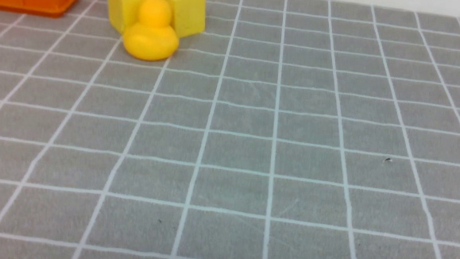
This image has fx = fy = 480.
i need the depth for the yellow duck at column 151, row 40
Report lengths in centimeters. Roughly is fine.
41
will need to grip the yellow duck at column 151, row 40, how wide is it
Report lengths in centimeters. Roughly is fine.
4
